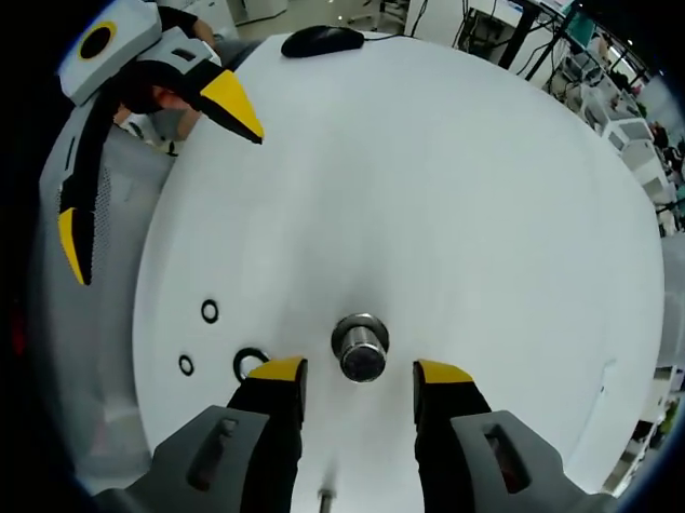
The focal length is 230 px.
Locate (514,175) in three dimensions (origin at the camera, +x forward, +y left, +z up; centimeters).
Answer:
(16.9, -16.9, 8.2)

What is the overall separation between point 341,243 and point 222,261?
96mm

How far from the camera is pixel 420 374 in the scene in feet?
0.273

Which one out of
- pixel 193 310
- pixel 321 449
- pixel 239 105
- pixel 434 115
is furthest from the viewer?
pixel 434 115

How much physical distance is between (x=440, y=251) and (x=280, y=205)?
0.412 feet

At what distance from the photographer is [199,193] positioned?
0.587ft

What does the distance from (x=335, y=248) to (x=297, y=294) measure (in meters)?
0.042

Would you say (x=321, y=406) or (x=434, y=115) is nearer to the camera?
(x=321, y=406)

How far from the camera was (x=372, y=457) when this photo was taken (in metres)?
0.128

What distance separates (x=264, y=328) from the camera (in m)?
0.153

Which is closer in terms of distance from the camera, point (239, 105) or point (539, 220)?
point (239, 105)

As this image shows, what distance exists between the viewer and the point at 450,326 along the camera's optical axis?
147mm

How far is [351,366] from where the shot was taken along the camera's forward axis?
8.4cm

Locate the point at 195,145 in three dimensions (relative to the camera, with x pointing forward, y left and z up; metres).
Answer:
(0.193, 0.164, 0.123)

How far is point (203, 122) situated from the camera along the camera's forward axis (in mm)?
200

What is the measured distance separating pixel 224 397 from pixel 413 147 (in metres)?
0.265

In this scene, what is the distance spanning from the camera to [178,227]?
17.4cm

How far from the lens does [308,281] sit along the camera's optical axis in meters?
0.158

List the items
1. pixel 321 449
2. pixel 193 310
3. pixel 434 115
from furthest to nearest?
pixel 434 115 → pixel 193 310 → pixel 321 449

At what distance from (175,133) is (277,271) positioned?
0.754 feet

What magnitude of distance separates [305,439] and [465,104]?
358mm

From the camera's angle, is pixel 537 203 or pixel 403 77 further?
pixel 403 77

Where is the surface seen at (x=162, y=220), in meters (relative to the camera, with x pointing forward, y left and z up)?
(0.177, 0.182, 0.037)
